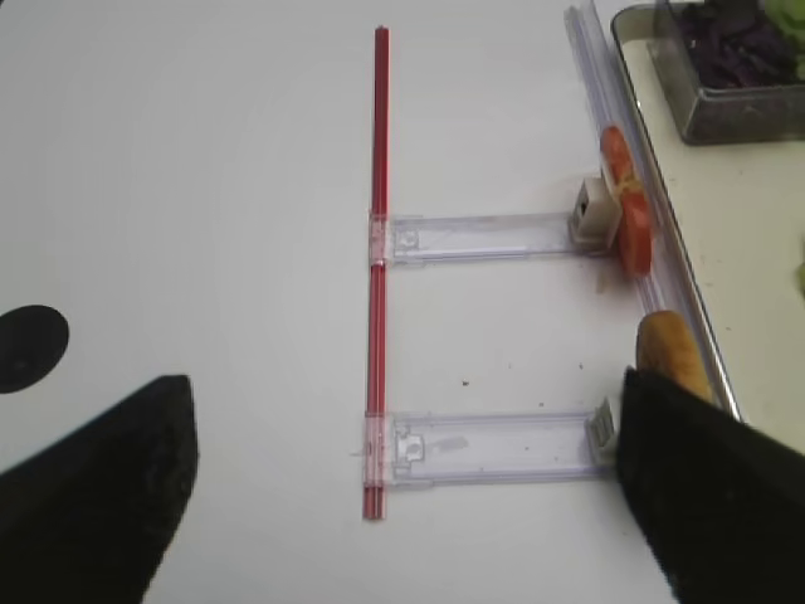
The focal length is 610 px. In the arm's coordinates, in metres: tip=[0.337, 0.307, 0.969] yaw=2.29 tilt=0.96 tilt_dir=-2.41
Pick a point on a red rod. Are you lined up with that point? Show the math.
Red rod: pixel (377, 302)
Where the gripper would land if lowered straight down: (415, 576)
Offset right in the picture ≈ -0.020 m
Offset up in the picture ≈ 0.153 m
Picture right, in the arm's axes = (cos(yaw), sin(yaw)) = (cos(2.29), sin(2.29)) = (-0.659, 0.752)
Picture up, in the arm's axes = (-sin(yaw), cos(yaw)) = (-0.752, -0.659)
Move = offset right × picture right + offset up × picture up = -0.020 × (-0.659, 0.752) + 0.153 × (-0.752, -0.659) = (-0.102, -0.116) m
Target = tip + move = (0.337, 0.307) + (-0.102, -0.116) = (0.235, 0.191) m
Length of the move = √((-0.102)² + (-0.116)²) = 0.154 m
Lined up (within 0.02 m)? 0.154 ≥ 0.02, so no
